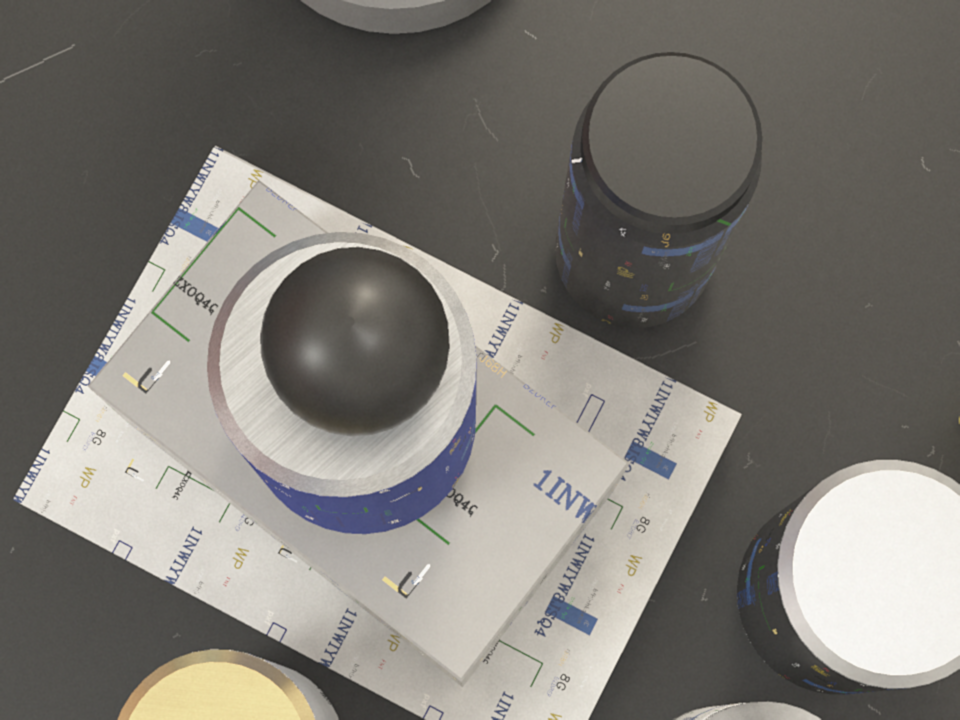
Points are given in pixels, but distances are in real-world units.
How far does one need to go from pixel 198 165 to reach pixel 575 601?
8.97 inches

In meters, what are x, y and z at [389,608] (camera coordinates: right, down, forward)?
(-0.029, 0.080, 0.630)

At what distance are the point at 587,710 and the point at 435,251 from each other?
18.8 centimetres

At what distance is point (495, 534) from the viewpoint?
2.083ft

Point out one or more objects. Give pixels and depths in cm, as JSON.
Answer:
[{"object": "can", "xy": [858, 581], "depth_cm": 63.1}, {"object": "ball", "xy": [355, 341], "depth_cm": 48.5}]

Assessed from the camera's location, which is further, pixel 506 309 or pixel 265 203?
pixel 506 309

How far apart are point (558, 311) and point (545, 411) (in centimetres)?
12.3

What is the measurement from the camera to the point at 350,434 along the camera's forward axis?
504mm

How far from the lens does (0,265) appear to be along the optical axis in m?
0.762

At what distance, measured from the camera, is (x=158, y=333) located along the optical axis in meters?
0.647

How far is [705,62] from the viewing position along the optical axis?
2.029ft

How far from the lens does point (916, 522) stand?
2.082ft

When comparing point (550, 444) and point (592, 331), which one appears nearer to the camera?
point (550, 444)

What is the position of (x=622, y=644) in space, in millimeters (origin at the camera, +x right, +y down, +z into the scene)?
(51, 102, 704)

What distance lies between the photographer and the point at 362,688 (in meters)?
0.732

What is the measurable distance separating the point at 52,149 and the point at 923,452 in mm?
359

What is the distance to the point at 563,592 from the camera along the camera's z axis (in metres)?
0.707

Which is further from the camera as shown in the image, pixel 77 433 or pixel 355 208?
pixel 355 208
